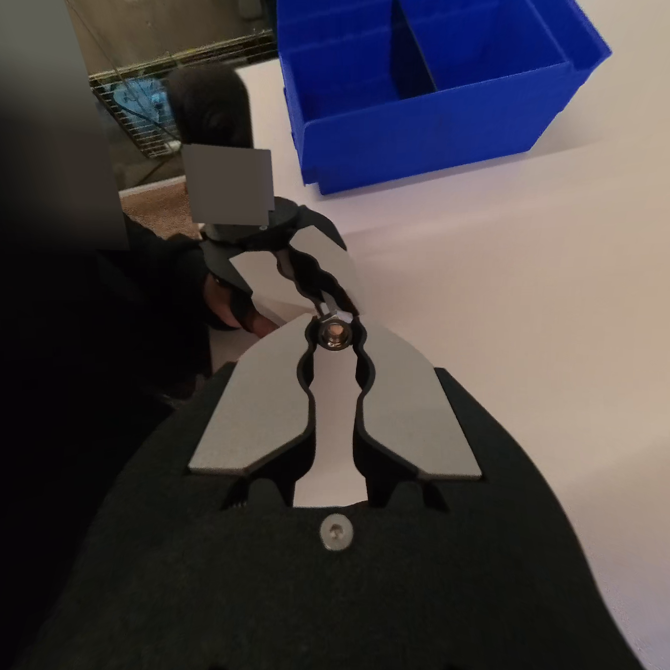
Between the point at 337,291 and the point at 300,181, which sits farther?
the point at 300,181

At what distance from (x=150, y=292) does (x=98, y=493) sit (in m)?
0.179

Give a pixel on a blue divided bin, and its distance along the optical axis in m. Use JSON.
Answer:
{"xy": [417, 145], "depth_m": 0.302}

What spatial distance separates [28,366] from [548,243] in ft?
1.500

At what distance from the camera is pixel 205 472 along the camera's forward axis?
0.062 metres

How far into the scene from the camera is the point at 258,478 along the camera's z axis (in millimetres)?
63

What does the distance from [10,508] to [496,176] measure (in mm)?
502

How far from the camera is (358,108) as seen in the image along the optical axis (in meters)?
0.388

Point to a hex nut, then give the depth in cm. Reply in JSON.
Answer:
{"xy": [332, 332], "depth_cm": 12.5}

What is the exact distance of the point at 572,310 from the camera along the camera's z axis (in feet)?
0.936

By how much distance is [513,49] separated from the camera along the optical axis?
0.339 metres

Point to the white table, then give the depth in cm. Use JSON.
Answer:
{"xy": [507, 326], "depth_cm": 28.7}

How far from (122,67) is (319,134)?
4.395 ft

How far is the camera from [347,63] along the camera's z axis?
37.7 cm

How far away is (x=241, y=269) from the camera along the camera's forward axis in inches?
7.06

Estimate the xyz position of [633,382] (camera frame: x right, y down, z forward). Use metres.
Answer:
(0.277, 0.044, 0.261)

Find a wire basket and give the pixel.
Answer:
[138, 109]

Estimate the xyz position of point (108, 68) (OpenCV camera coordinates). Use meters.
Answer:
(-0.828, -0.972, 1.025)

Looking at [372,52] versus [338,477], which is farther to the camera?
[372,52]

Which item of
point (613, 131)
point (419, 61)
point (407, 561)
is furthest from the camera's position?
point (613, 131)

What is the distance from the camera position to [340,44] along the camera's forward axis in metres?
0.359
